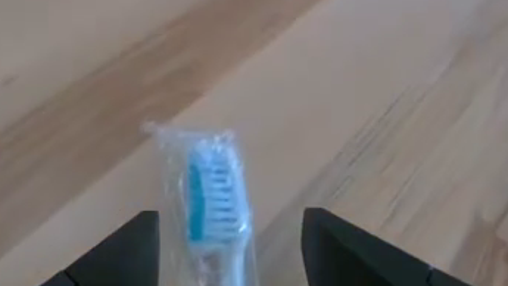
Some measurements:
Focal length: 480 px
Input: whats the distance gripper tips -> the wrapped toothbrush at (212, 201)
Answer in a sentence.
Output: From the fingertips, the distance to the wrapped toothbrush at (212, 201) comes to 2.6 centimetres.
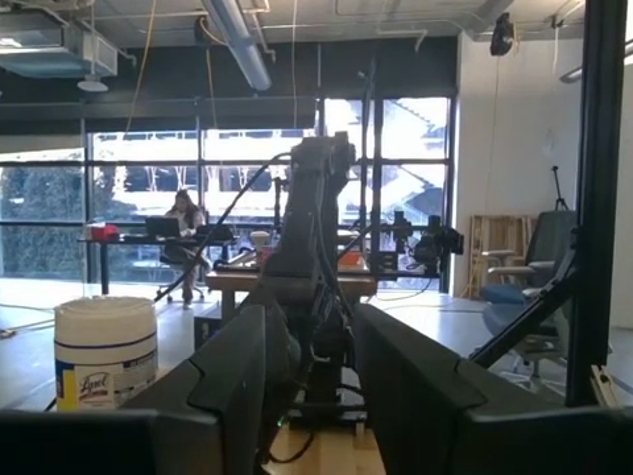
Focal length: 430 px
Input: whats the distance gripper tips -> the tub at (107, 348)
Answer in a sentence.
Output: From the fingertips, the distance to the tub at (107, 348) comes to 37.6 centimetres.
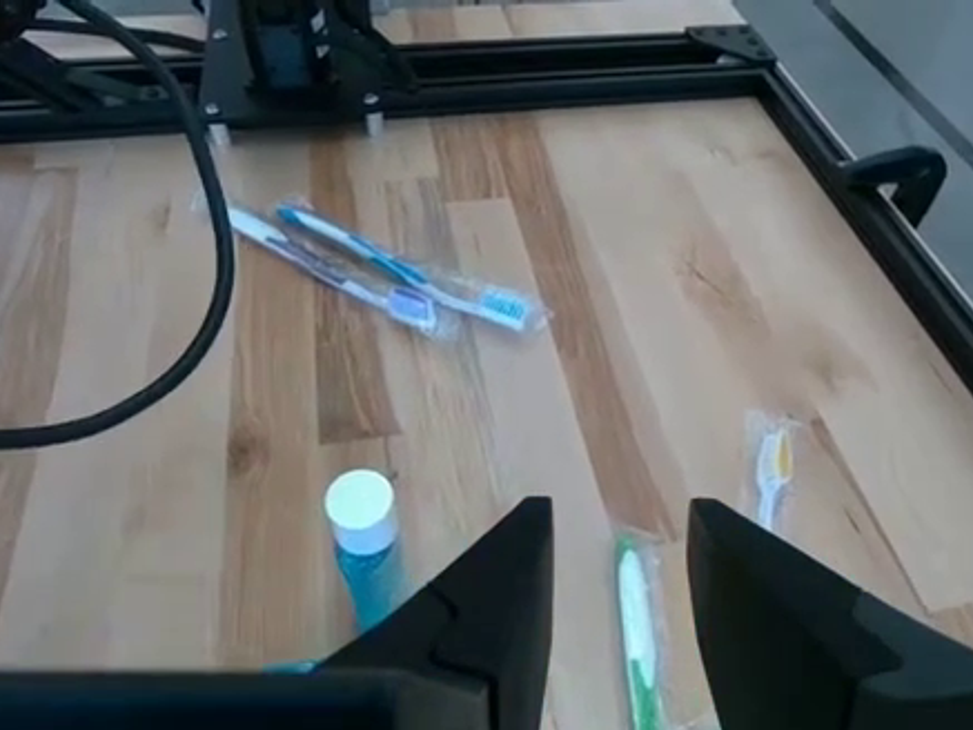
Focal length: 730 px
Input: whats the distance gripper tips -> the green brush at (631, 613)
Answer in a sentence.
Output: From the fingertips, the distance to the green brush at (631, 613) comes to 21.3 centimetres.
